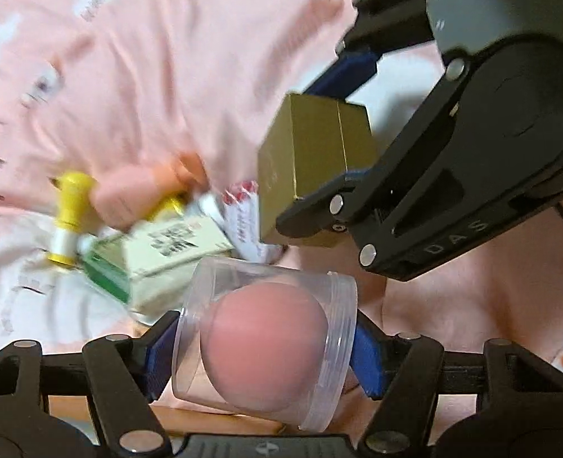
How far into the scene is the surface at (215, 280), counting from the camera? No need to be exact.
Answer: 130 millimetres
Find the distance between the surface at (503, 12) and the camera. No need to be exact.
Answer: 89 millimetres
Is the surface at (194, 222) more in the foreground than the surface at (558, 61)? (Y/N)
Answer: N
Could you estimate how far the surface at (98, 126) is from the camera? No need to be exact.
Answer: 331 millimetres
